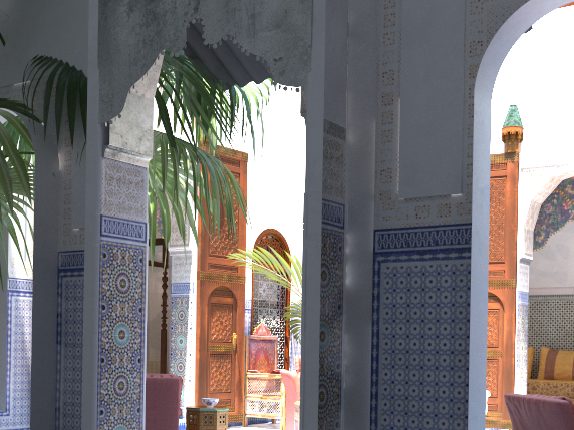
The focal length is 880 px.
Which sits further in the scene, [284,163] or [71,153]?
[284,163]

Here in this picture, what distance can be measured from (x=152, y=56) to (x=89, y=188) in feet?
2.07

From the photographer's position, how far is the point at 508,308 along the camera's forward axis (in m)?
7.76

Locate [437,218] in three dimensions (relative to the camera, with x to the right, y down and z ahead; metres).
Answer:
(0.55, 0.01, 3.24)

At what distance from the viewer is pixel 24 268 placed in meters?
6.32

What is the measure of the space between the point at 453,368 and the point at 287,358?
575 cm

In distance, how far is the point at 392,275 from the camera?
332 centimetres

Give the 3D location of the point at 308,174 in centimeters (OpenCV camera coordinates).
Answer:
(8, -14, 326)

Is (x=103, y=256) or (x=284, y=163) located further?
(x=284, y=163)

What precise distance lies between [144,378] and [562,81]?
528 cm

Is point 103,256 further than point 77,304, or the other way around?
point 77,304

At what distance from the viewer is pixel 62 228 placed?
446 cm

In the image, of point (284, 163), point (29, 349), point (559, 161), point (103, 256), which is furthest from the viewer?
point (284, 163)

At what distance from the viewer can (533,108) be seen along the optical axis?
798 cm

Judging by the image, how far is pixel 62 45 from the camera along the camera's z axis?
4.60 metres

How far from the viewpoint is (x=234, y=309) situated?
315 inches

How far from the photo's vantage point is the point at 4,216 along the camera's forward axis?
5984 millimetres

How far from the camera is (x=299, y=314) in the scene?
850 cm

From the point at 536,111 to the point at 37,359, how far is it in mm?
5280

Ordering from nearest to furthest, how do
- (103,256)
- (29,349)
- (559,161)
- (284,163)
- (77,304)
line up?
(103,256) → (77,304) → (29,349) → (559,161) → (284,163)

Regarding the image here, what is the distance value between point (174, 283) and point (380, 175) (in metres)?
4.71

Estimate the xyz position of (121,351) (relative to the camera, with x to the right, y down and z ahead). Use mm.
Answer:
(-738, 608, 3916)

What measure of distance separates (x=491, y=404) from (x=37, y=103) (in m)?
4.90
